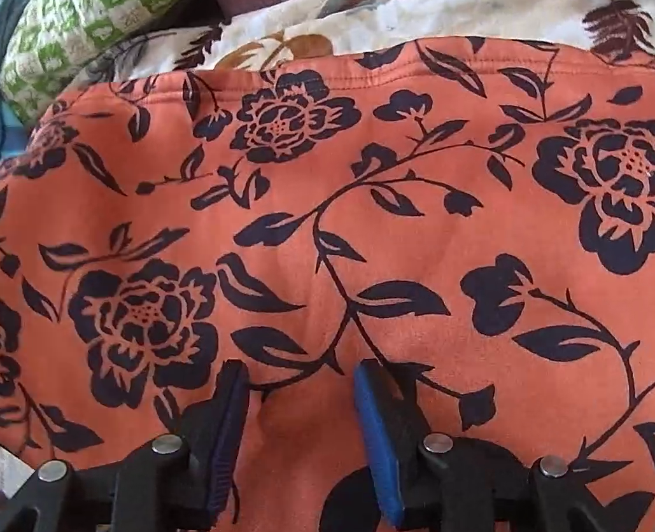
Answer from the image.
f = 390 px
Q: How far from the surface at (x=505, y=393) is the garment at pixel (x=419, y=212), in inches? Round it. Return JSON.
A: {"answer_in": 3}
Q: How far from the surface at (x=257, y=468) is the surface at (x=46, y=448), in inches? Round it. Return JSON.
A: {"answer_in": 4}
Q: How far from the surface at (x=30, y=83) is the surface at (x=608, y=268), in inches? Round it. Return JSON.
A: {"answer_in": 23}
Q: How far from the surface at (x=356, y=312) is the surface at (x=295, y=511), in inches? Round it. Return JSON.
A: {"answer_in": 3}
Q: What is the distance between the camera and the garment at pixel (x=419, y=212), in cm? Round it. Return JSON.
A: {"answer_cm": 14}
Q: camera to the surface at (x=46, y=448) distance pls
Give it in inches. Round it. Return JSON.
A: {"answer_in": 5}
